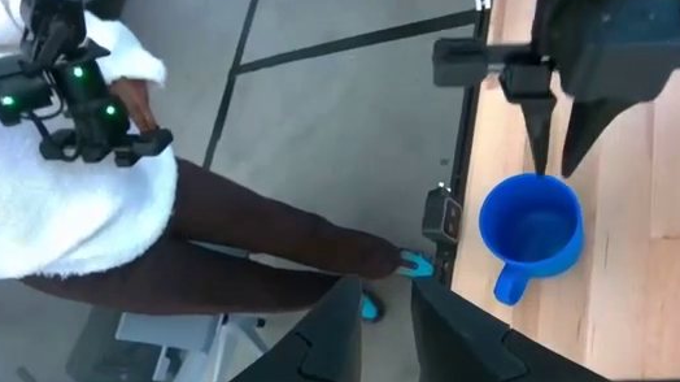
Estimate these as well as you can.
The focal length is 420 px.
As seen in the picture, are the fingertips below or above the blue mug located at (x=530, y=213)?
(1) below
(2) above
(1)

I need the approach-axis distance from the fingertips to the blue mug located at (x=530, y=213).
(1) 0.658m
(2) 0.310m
(2)

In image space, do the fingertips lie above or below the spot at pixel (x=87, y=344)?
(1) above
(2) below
(1)

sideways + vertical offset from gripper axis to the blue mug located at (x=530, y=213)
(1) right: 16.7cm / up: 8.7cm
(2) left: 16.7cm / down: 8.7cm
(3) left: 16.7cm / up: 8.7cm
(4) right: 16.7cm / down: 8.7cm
(4)

